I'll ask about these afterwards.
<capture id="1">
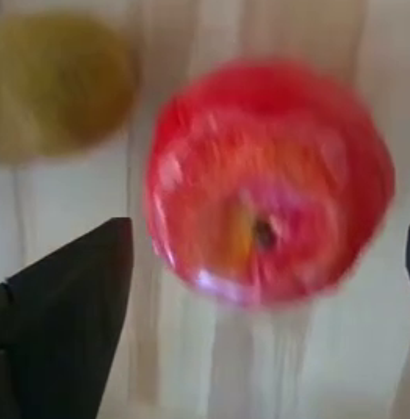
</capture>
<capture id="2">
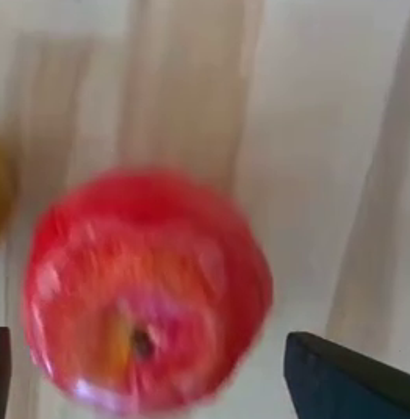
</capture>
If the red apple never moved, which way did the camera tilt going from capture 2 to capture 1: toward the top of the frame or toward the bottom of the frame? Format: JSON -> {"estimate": "toward the bottom of the frame"}
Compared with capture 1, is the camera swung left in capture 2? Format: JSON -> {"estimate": "no"}
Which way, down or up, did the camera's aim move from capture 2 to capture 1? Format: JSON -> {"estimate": "down"}
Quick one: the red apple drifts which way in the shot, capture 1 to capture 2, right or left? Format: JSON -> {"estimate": "left"}
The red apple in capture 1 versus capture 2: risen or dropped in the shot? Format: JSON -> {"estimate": "risen"}
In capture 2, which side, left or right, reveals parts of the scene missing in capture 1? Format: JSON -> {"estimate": "right"}
